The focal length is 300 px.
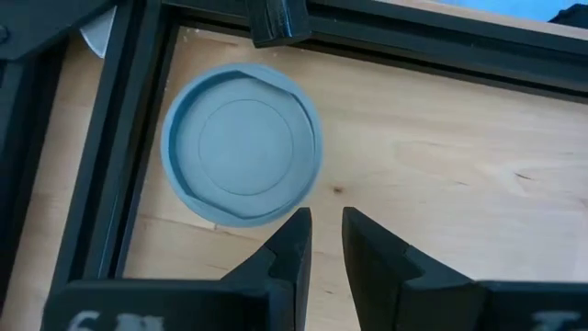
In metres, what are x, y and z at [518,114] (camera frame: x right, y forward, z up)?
(0.113, 0.150, 0.028)

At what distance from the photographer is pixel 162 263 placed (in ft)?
0.488

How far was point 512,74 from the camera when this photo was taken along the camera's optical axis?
139mm

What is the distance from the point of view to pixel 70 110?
0.501 ft

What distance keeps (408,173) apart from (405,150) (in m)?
0.012

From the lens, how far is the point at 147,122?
146 millimetres

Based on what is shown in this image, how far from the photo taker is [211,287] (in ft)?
0.114

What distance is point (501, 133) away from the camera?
0.150 m

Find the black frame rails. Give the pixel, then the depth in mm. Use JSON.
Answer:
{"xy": [129, 165], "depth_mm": 138}

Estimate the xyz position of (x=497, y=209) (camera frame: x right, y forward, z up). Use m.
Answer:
(0.101, 0.148, -0.020)

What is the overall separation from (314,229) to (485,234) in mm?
86

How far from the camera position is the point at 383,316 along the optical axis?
0.218 ft

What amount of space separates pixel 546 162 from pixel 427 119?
6.4cm

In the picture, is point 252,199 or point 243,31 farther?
point 243,31

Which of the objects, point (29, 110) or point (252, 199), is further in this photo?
point (29, 110)

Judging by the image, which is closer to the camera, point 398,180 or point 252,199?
point 252,199

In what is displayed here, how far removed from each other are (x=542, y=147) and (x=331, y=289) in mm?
129

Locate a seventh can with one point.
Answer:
[241, 145]

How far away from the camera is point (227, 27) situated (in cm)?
15.2
